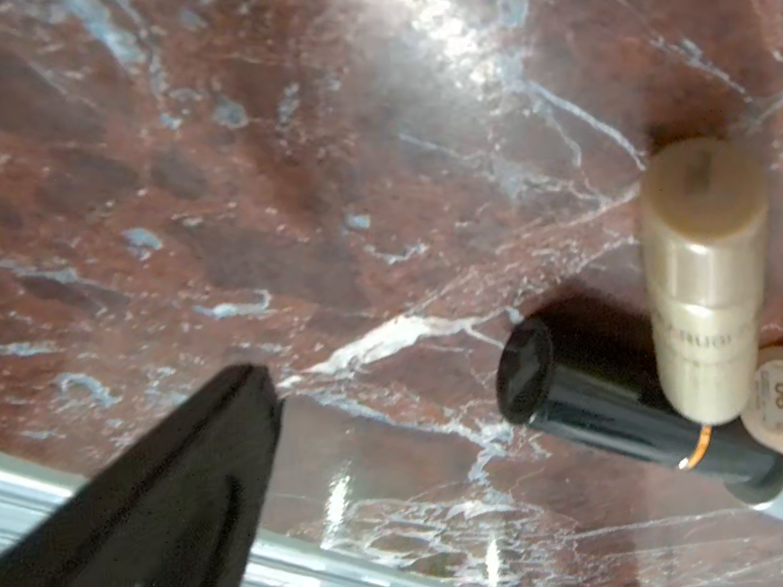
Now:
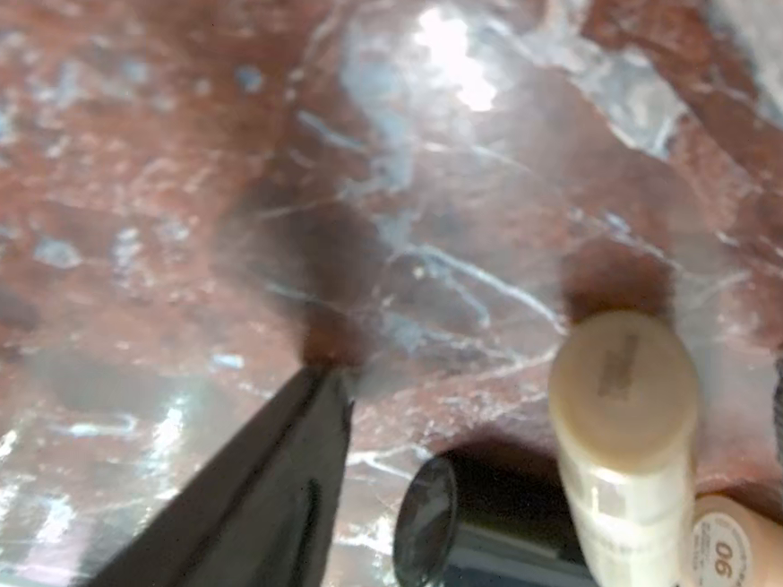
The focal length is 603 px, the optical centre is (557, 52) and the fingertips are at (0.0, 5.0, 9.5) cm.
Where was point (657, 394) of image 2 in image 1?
[731, 189]
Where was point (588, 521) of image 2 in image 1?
[671, 316]
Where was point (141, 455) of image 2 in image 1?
[270, 337]
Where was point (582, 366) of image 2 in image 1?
[667, 177]
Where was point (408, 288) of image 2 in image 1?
[516, 129]
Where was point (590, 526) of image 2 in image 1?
[673, 321]
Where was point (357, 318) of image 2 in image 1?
[472, 165]
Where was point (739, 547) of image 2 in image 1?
out of view
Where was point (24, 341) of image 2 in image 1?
[189, 212]
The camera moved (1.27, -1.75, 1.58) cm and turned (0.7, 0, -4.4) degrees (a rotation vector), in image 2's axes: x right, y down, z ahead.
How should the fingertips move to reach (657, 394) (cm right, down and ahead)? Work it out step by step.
Same point in image 1: (731, 189)
Lens distortion: small
Without the rotation = (731, 189) rotated by (-0.7, 0, 4.4) degrees = (720, 210)
Parallax in y = 210 - 394 = -184 px
Pixels from centre = 210 - 52 = 158 px
Depth = (focal length * move down - pixels from centre * move ahead) / parallax = (603 * (-1.75) - 158 * 1.58) / (-184) = (-1055.25 - 249.64) / (-184) = -1304.89 / (-184) = 7.1 cm
Right of the camera ~ 1.2 cm
Down from the camera ~ 3.8 cm
Offset = (right, down, depth) - fingertips = (1.2, 3.8, 7.1) - (0.0, 5.0, 9.5) = (1.2, -1.2, -2.4) cm
Would the fingertips close on that exact spot? no
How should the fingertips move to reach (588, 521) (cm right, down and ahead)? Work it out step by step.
Same point in image 1: (671, 316)
Lens distortion: small
Without the rotation = (671, 316) rotated by (-0.7, 0, 4.4) degrees = (651, 333)
Parallax in y = 333 - 521 = -188 px
Pixels from centre = 333 - 52 = 281 px
Depth = (focal length * move down - pixels from centre * move ahead) / parallax = (603 * (-1.75) - 281 * 1.58) / (-188) = (-1055.25 - 443.98) / (-188) = -1499.23 / (-188) = 8.0 cm
Right of the camera ~ 0.4 cm
Down from the camera ~ 5.8 cm
Offset = (right, down, depth) - fingertips = (0.4, 5.8, 8.0) - (0.0, 5.0, 9.5) = (0.4, 0.8, -1.5) cm
Would the fingertips close on that exact spot? yes
